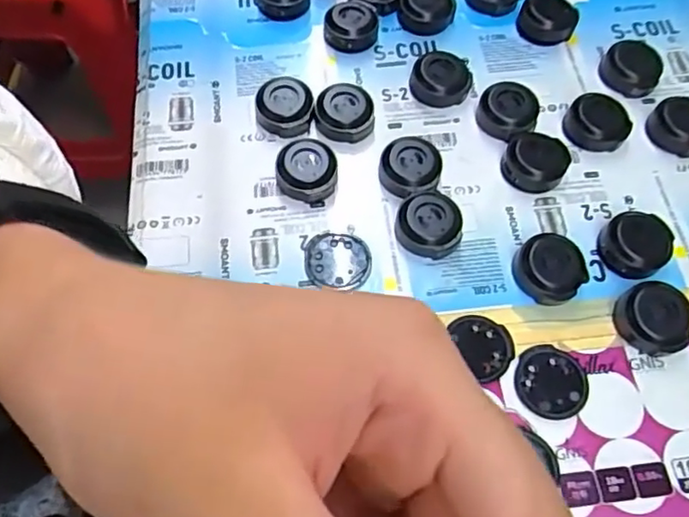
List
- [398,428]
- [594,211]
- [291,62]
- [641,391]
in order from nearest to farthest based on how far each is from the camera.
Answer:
1. [398,428]
2. [641,391]
3. [594,211]
4. [291,62]

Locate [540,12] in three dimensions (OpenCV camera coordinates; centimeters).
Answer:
(10.7, -13.5, 33.2)

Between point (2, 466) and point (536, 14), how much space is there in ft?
1.054

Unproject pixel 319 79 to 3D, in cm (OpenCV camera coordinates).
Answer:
(-1.3, -9.5, 32.3)

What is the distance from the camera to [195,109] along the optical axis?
0.318 metres

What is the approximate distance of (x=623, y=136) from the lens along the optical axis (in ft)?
1.010

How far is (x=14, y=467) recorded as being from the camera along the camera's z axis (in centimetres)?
15.7

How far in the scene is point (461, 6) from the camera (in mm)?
351

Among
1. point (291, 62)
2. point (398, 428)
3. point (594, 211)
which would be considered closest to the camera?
point (398, 428)

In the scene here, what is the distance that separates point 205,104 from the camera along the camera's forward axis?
1.049 ft

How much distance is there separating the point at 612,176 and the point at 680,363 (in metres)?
0.096

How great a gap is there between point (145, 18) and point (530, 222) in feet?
0.812

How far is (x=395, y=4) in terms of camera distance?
34.4 centimetres

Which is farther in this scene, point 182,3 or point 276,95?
point 182,3

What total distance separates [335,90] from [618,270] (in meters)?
0.160

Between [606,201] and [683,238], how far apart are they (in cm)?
3.8

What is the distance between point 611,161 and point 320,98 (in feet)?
0.490

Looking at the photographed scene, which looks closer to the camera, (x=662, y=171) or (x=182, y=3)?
(x=662, y=171)

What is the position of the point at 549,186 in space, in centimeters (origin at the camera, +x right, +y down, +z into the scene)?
(10.0, -3.5, 29.6)

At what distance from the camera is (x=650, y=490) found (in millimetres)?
237

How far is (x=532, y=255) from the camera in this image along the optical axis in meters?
0.266

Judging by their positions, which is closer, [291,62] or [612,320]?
[612,320]

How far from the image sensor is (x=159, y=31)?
0.345 meters
